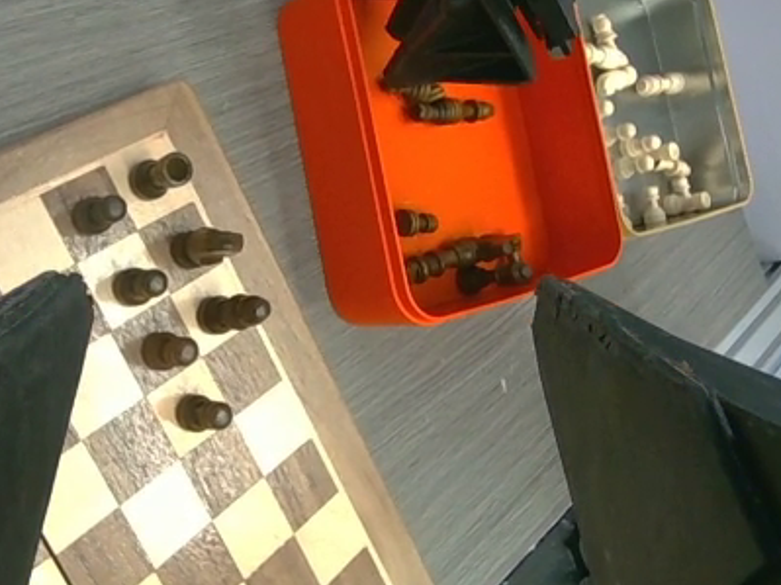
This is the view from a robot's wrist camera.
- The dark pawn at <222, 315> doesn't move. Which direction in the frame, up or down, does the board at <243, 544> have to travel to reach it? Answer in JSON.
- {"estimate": "up"}
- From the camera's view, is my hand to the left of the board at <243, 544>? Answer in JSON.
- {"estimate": false}
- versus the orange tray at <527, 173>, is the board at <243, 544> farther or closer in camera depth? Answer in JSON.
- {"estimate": "closer"}
